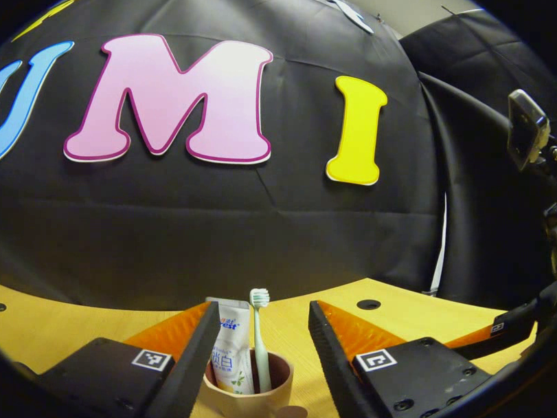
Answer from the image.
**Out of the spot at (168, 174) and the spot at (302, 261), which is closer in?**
the spot at (168, 174)

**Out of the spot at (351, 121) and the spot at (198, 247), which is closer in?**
the spot at (198, 247)

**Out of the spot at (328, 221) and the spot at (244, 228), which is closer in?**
the spot at (244, 228)

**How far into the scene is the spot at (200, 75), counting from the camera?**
32.4cm

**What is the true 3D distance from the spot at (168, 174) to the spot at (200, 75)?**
22.2cm

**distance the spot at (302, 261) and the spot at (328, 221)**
11.6cm

